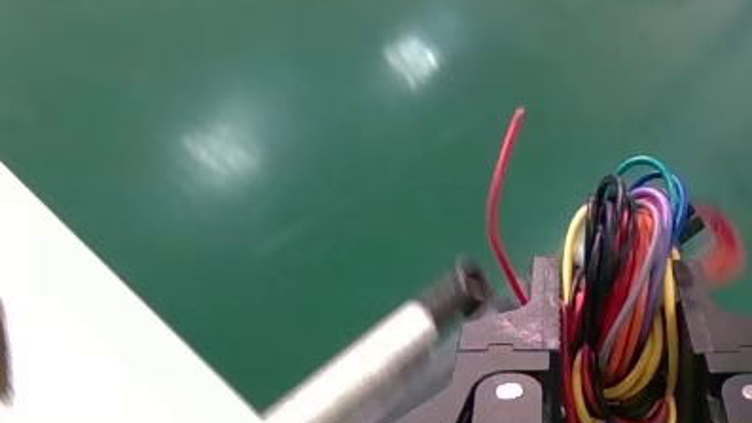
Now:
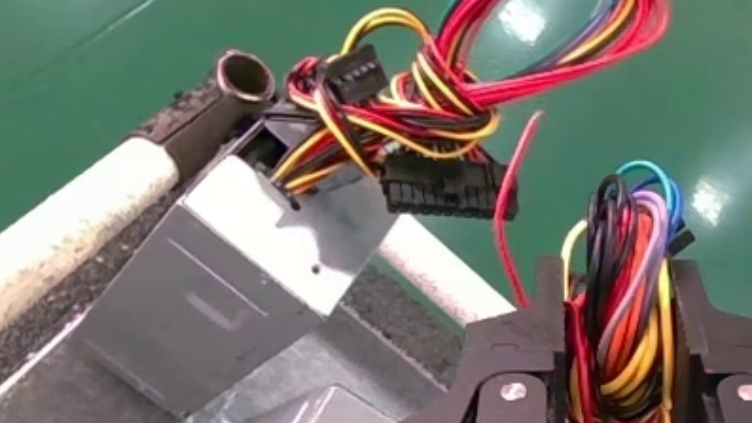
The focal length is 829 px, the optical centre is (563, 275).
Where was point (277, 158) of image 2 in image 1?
hidden
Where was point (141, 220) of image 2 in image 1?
[408, 358]
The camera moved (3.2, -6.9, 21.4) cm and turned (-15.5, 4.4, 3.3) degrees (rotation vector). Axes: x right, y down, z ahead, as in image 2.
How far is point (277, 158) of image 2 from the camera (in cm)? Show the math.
In image 1: hidden, so can't triangulate
Estimated depth ≈ 36.8 cm
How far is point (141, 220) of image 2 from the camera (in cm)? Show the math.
In image 1: (408, 358)
Lens distortion: small
With the camera's turn undone = (408, 358) rotated by (15.5, -4.4, -3.3) degrees = (338, 143)
Parallax in x = 338 - 141 = 197 px
Pixels from centre = 338 - 563 = -225 px
Depth = (focal length * move right - pixels from centre * move ahead) / parallax = (829 * 3.2 - (-225) * 21.4) / 197 = (2652.8 - (-4815)) / 197 = 7467.8 / 197 = 37.9 cm
